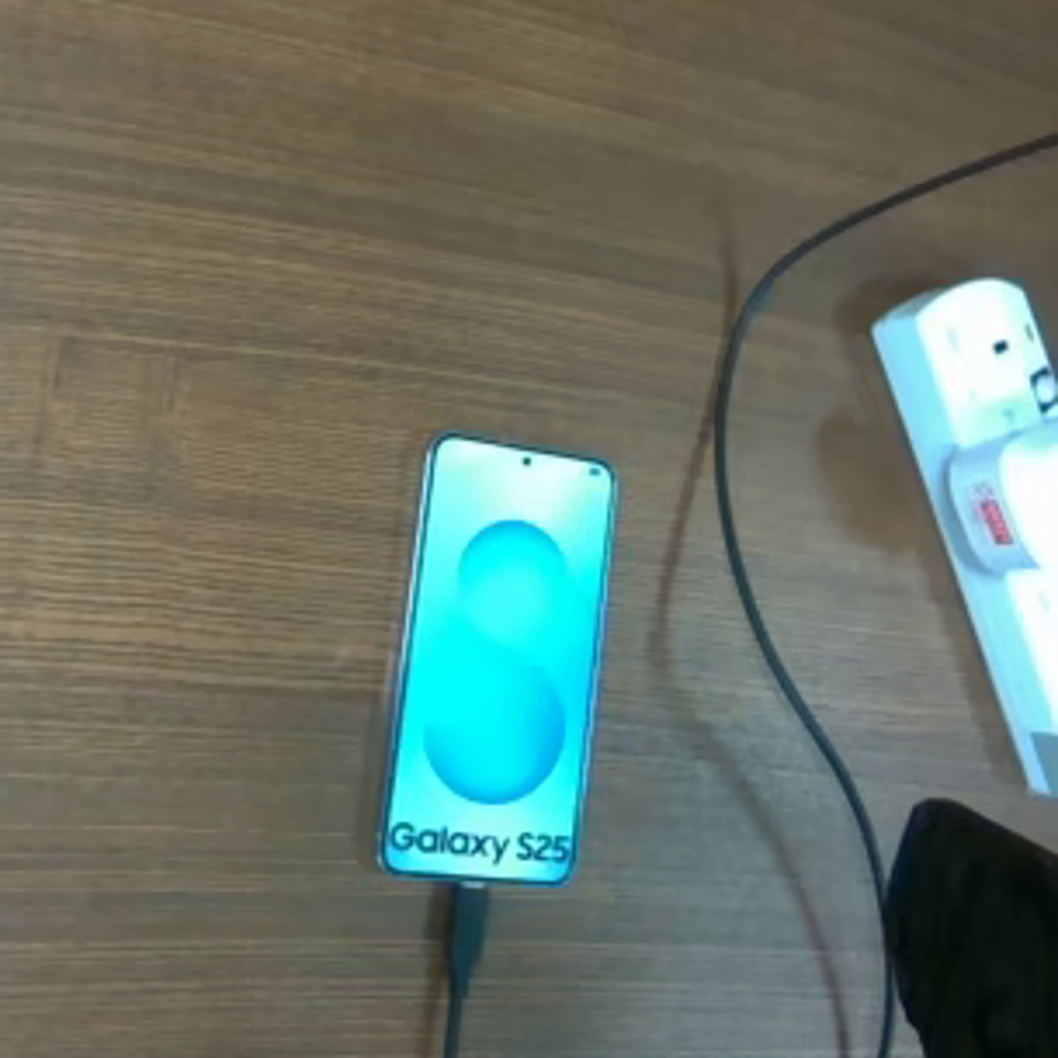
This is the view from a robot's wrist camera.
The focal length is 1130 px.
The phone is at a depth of 38 cm.
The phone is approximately 7 cm in width.
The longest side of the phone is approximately 14 cm.
